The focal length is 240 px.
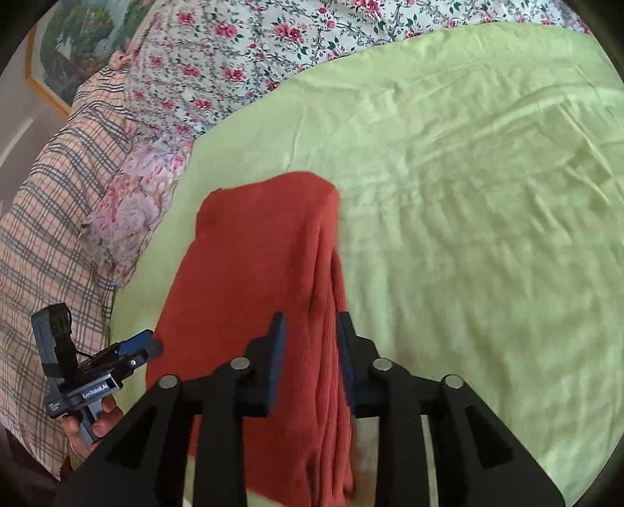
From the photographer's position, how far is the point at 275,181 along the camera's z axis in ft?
0.799

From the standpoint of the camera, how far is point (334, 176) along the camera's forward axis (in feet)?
0.815

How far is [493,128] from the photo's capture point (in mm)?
148

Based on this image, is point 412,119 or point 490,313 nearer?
point 490,313

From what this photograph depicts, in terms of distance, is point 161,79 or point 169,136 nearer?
point 161,79

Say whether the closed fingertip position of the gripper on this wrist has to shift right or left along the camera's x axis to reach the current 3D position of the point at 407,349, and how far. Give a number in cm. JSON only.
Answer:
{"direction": "right", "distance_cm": 6.0}

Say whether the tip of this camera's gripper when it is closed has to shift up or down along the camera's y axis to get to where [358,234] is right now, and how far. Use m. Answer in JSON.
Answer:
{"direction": "up", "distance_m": 0.057}

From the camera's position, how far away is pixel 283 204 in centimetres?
21.5

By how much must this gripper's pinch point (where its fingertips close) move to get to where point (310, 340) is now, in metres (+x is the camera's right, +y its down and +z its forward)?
(-0.001, 0.014, 0.013)

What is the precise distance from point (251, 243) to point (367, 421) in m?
0.171

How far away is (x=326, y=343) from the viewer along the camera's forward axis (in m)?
0.147

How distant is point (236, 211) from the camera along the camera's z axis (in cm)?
25.3

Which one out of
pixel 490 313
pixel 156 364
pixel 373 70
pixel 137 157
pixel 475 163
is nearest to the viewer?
pixel 490 313

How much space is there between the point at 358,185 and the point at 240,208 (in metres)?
0.128

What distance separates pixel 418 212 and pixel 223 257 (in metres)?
0.182

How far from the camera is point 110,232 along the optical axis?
0.481 meters

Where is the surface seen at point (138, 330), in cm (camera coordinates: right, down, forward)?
(-33.0, 13.7, 36.4)

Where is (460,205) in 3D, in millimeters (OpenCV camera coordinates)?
(114, -40, 153)

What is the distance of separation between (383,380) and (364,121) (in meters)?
0.275

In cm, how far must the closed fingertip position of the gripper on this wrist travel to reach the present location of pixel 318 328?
2.0

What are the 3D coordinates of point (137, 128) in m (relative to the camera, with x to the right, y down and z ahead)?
(-0.519, -0.393, 0.508)

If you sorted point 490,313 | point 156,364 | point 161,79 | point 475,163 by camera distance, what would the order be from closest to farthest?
point 490,313, point 475,163, point 156,364, point 161,79

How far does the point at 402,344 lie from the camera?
13.8cm

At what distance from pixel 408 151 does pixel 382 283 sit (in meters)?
0.139

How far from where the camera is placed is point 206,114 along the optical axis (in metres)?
0.470

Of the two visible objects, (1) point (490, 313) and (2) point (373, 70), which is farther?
(2) point (373, 70)

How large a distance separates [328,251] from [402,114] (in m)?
0.188
